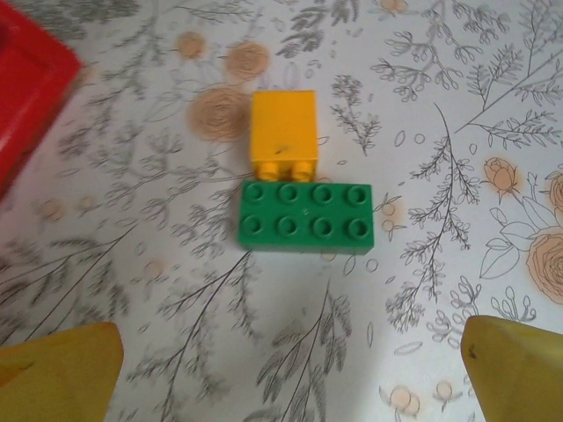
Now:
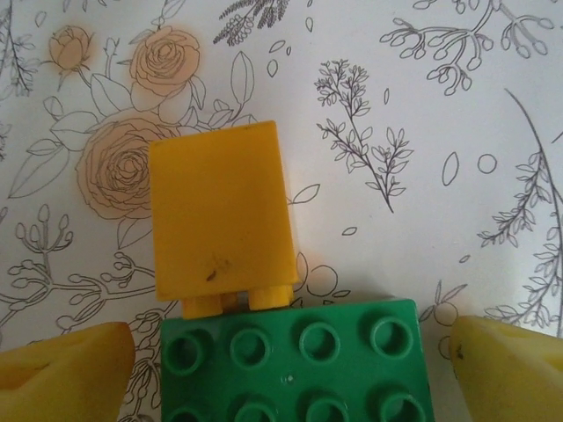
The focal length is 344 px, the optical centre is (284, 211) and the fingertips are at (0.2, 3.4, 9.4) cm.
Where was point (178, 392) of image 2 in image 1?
[251, 209]
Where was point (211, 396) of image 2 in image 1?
[267, 213]
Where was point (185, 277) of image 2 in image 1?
[265, 152]
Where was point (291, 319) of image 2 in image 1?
[310, 185]
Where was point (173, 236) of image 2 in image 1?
[260, 134]
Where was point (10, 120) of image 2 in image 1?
[150, 79]
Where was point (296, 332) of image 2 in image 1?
[312, 190]
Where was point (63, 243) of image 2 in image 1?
[176, 149]
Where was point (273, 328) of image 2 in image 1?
[301, 188]
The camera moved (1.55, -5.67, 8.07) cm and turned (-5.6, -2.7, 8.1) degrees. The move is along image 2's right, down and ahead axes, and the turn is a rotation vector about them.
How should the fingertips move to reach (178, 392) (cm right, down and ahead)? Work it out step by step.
Match in image 1: (251, 209)
Lens distortion: small
Corrected for the turn = (251, 209) rotated by (5.6, 2.7, -8.1) degrees = (265, 179)
Shift in y = 179 - 392 = -213 px
Pixels from centre = 179 - 211 = -32 px
Depth = (focal length * move down - pixels from centre * move ahead) / shift = (344 * (-5.67) - (-32) * 8.07) / (-213) = (-1950.48 - (-258.24)) / (-213) = -1692.24 / (-213) = 7.9 cm
Right of the camera = (x - centre x) * depth / focal length = (178 - 284) * 7.9 / 344 = -2.4 cm
Down from the camera = (y - centre y) * depth / focal length = (392 - 211) * 7.9 / 344 = 4.2 cm
From the fingertips = (right, down, depth) - fingertips = (-2.4, 4.2, 7.9) - (0.2, 3.4, 9.4) = (-2.6, 0.8, -1.5) cm
Between the fingers? maybe
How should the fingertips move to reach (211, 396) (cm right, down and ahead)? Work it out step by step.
Match in image 1: (267, 213)
Lens distortion: small
Corrected for the turn = (267, 213) rotated by (5.6, 2.7, -8.1) degrees = (281, 181)
Shift in y = 181 - 396 = -215 px
Pixels from centre = 181 - 211 = -30 px
Depth = (focal length * move down - pixels from centre * move ahead) / shift = (344 * (-5.67) - (-30) * 8.07) / (-215) = (-1950.48 - (-242.1)) / (-215) = -1708.38 / (-215) = 7.9 cm
Right of the camera = (x - centre x) * depth / focal length = (211 - 284) * 7.9 / 344 = -1.7 cm
Down from the camera = (y - centre y) * depth / focal length = (396 - 211) * 7.9 / 344 = 4.2 cm
From the fingertips = (right, down, depth) - fingertips = (-1.7, 4.2, 7.9) - (0.2, 3.4, 9.4) = (-1.9, 0.8, -1.5) cm
Between the fingers? yes
